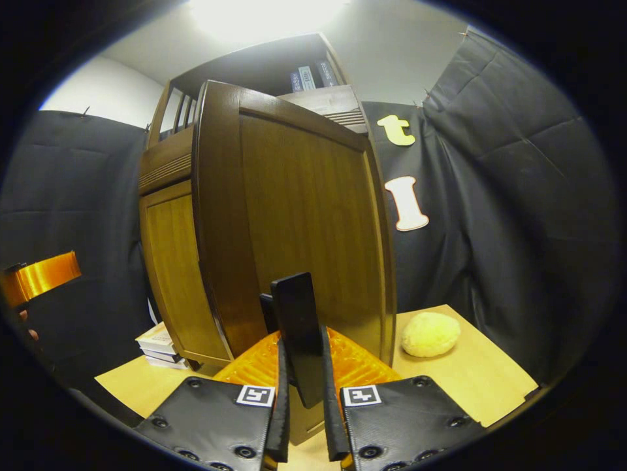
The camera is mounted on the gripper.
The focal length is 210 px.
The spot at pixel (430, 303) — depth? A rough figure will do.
100 cm.
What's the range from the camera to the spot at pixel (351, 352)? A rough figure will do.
Estimated at 10 cm.
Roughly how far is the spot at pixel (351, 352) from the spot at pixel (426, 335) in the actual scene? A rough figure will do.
They're about 49 cm apart.
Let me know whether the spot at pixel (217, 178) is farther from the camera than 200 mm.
no
